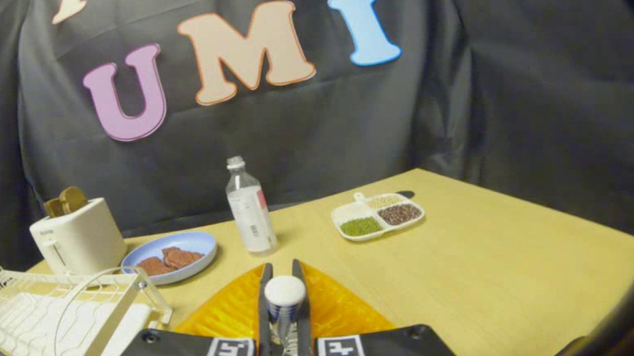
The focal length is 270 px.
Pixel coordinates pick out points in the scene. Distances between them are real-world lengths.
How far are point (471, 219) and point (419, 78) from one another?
0.547 meters

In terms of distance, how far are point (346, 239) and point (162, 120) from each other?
0.661 m

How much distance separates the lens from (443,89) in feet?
2.489

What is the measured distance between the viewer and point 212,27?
2.114 ft

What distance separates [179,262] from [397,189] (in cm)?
51.0

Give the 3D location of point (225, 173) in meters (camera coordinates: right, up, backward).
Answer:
(-0.281, 0.014, -0.797)

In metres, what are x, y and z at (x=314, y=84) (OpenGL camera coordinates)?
(-0.002, 0.316, -0.755)

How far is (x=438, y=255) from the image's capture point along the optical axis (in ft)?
1.121

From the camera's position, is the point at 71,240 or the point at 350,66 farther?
the point at 350,66

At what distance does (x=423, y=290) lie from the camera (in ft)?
0.924

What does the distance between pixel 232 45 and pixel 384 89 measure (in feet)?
1.593

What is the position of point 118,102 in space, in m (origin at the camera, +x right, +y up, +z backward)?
(-0.623, 0.269, -0.649)

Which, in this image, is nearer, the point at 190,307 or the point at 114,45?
the point at 190,307

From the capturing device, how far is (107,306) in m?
0.294

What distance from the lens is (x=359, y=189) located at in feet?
2.263

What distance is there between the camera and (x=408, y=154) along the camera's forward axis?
0.797 m

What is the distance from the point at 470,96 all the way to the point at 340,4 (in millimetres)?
538

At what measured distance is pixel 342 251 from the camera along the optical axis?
418 mm

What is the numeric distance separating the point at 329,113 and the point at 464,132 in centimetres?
44.4

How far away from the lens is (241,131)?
76.4 cm

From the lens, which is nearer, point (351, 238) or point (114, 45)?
point (351, 238)
